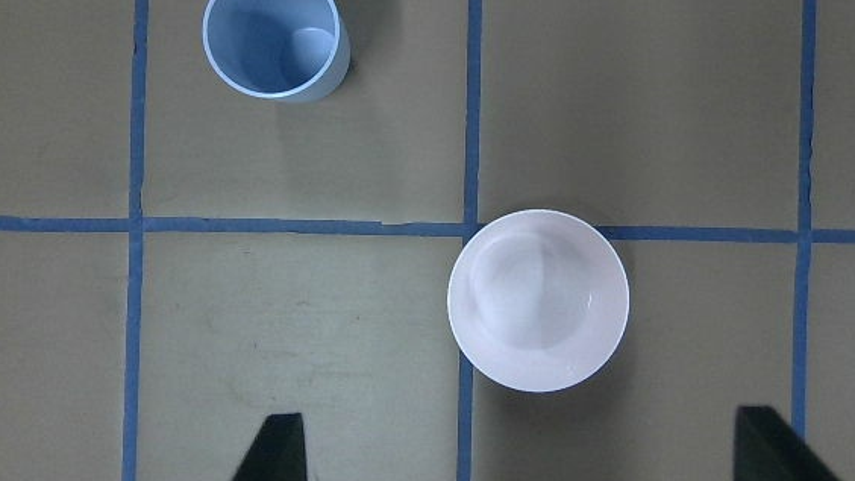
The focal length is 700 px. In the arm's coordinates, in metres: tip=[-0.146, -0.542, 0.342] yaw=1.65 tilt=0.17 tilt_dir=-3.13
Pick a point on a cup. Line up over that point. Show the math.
Cup: pixel (276, 40)
Going straight down, the gripper lands at: (477, 280)
Offset right in the picture ≈ -0.139 m
Offset up in the picture ≈ 0.175 m
Picture right, in the arm's axes = (cos(yaw), sin(yaw)) = (cos(1.65), sin(1.65)) = (-0.079, 0.997)
Picture up, in the arm's axes = (-sin(yaw), cos(yaw)) = (-0.997, -0.079)
Move = offset right × picture right + offset up × picture up = -0.139 × (-0.079, 0.997) + 0.175 × (-0.997, -0.079) = (-0.163, -0.152) m
Goal = tip + move = (-0.146, -0.542) + (-0.163, -0.152) = (-0.309, -0.694) m
Length of the move = √((-0.163)² + (-0.152)²) = 0.223 m
Lined up to begin with (within 0.02 m)? 0.223 ≥ 0.02, so no
